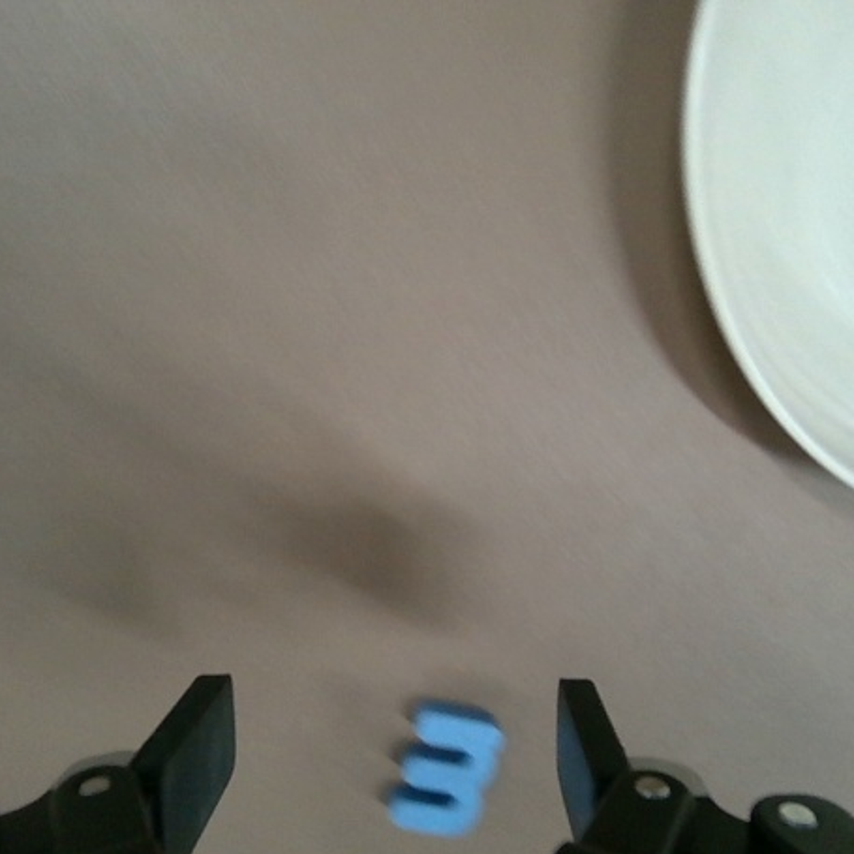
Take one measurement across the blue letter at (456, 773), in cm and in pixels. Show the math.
Actual size ~ 2.7 cm
Endpoints: (402, 757), (490, 784)
Size in pixels = sqrt((490 - 402)**2 + (784 - 757)**2) = 92 px
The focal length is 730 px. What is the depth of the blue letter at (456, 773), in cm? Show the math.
Depth = focal length * actual size / size in pixels = 730 * 2.7 / 92 = 21.4 cm
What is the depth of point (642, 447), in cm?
19.7
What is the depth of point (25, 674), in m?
0.189
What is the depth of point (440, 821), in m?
0.209
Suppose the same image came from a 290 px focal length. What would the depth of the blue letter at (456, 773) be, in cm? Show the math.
Depth = focal length * actual size / size in pixels = 290 * 2.7 / 92 = 8.5 cm
